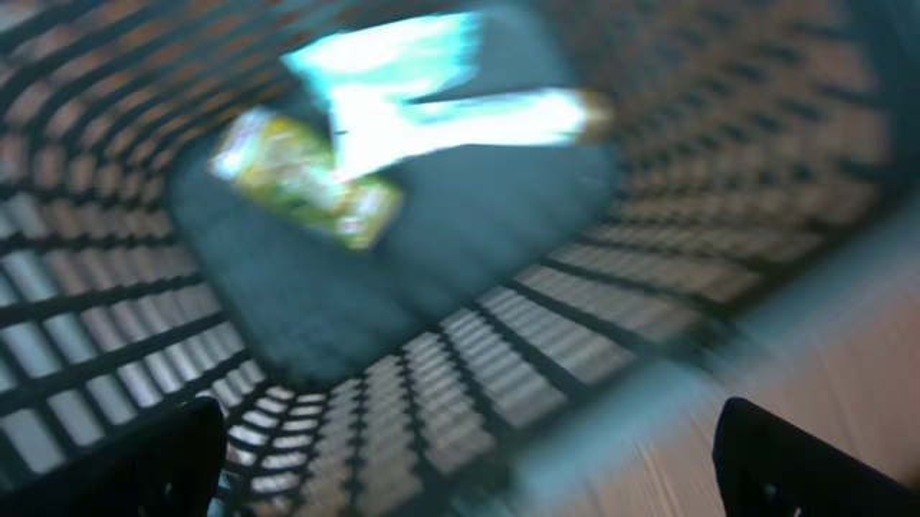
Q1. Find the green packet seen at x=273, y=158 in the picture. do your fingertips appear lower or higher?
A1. lower

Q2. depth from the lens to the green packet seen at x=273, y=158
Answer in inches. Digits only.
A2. 14.0

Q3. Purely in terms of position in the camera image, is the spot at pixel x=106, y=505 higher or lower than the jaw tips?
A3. lower

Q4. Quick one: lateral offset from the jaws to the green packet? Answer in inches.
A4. 5.7 left

